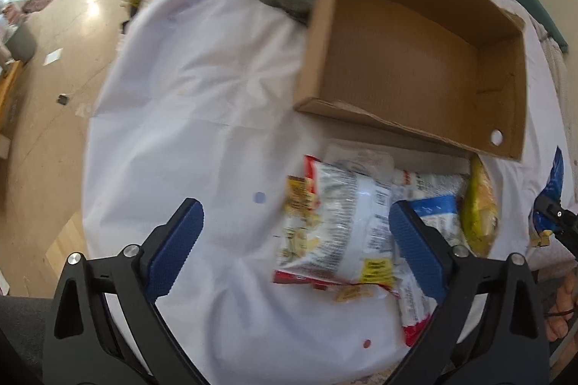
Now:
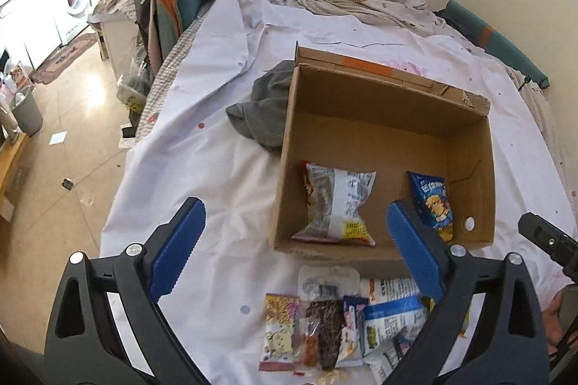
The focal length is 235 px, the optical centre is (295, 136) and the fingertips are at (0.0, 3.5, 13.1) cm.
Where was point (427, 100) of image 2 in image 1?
out of view
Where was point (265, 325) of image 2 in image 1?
[285, 218]
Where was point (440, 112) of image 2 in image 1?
[479, 15]
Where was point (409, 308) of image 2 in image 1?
[448, 210]
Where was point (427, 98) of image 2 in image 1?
out of view
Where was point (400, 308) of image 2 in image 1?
[438, 208]
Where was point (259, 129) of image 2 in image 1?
out of view
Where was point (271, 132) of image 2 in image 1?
out of view
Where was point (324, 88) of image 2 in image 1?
out of view
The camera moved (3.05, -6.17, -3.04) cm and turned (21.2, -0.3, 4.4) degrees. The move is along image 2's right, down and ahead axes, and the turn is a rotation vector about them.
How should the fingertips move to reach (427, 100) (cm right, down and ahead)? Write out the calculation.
Match in image 1: out of view, so can't triangulate
Estimated depth ≈ 25.2 cm
Right of the camera ≈ 16.1 cm
Down from the camera ≈ -4.4 cm
From the fingertips = (right, down, depth) - fingertips = (16.1, -4.4, 25.2) - (0.0, 3.5, 13.1) = (16.1, -7.9, 12.1) cm
Between the fingers? no
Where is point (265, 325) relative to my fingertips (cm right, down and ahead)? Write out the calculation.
Match in image 1: (285, 218)
Lens distortion: too large to triangulate
Estimated depth ≈ 18.7 cm
Right of the camera ≈ -3.2 cm
Down from the camera ≈ 20.0 cm
From the fingertips = (right, down, depth) - fingertips = (-3.2, 20.0, 18.7) - (0.0, 3.5, 13.1) = (-3.2, 16.5, 5.6) cm
Between the fingers? no
